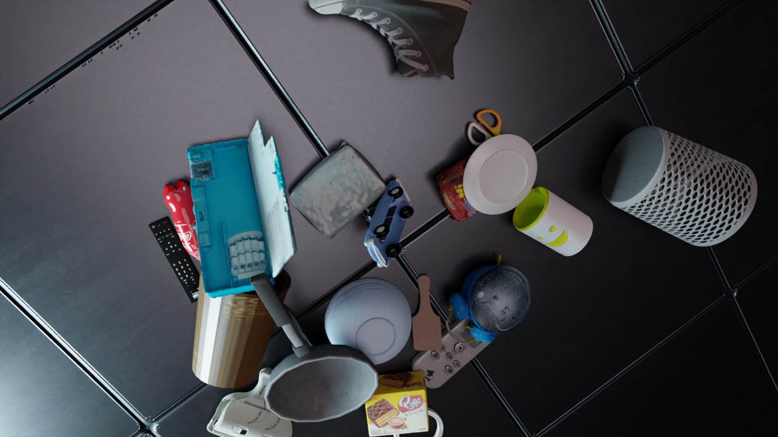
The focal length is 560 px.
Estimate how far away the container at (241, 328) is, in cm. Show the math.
Edges: (284, 270), (202, 381)
Actual span parallel to the image plane ≈ 21.0 cm
Apparent span = √((284 - 202)² + (381 - 270)²) = 138 px
Distance = focal length × actual span / apparent span = 560 × 21.0 / 138 = 85.2 cm
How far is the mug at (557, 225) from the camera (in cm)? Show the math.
Edges: (520, 202), (586, 245)
Actual span parallel to the image plane ≈ 13.2 cm
Apparent span = √((586 - 520)² + (245 - 202)²) = 79 px
Distance = focal length × actual span / apparent span = 560 × 13.2 / 79 = 93.6 cm
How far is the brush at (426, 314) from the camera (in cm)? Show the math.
Edges: (426, 275), (426, 351)
Actual span parallel to the image plane ≈ 13.2 cm
Apparent span = 351 - 275 = 76 px
Distance = focal length × actual span / apparent span = 560 × 13.2 / 76 = 97.3 cm
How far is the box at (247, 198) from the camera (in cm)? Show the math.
Edges: (225, 140), (252, 291)
Actual span parallel to the image plane ≈ 21.1 cm
Apparent span = √((252 - 225)² + (291 - 140)²) = 153 px
Distance = focal length × actual span / apparent span = 560 × 21.1 / 153 = 77.2 cm
